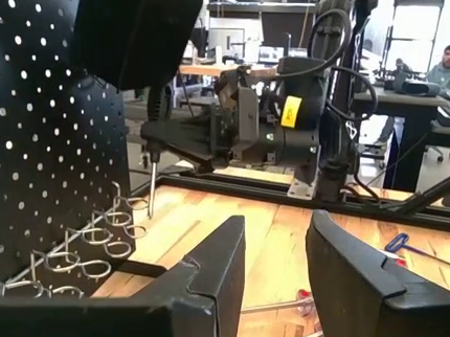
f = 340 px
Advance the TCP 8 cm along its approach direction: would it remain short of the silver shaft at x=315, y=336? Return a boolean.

true

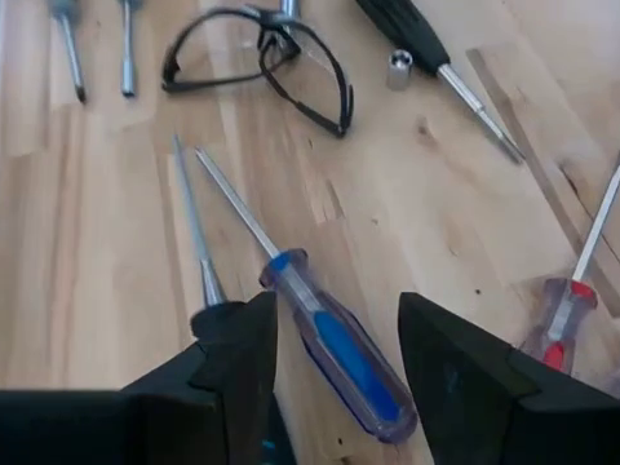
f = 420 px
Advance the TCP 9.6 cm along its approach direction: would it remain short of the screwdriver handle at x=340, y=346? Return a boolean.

false

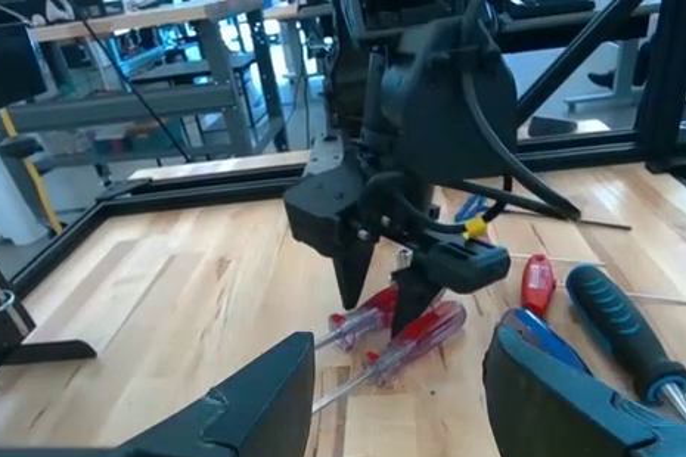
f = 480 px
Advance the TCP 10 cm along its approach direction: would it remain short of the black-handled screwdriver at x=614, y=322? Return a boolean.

true

